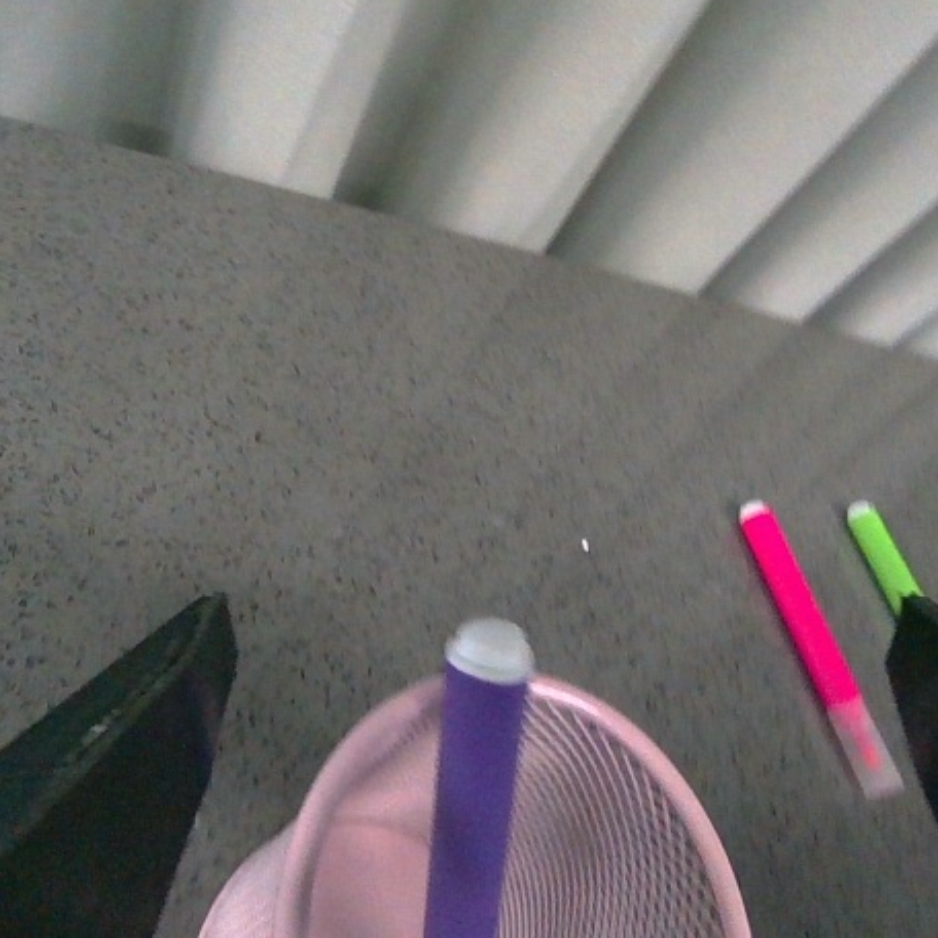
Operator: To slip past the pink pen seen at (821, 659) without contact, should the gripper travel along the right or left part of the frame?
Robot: left
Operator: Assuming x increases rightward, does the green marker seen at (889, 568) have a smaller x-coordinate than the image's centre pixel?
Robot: no
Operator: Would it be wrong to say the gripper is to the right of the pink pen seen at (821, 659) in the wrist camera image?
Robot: yes
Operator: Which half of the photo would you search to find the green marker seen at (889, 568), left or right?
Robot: right
